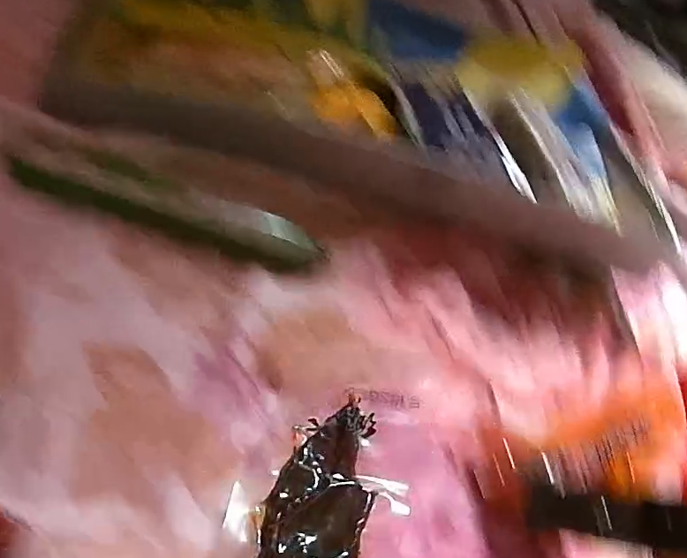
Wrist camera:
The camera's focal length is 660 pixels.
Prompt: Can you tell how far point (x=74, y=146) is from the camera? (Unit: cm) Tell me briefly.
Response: Point (x=74, y=146) is at a depth of 26.7 centimetres.

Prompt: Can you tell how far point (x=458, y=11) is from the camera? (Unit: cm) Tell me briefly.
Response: Point (x=458, y=11) is at a depth of 61.0 centimetres.

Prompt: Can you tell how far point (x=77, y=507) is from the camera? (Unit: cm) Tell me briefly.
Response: Point (x=77, y=507) is at a depth of 17.9 centimetres.

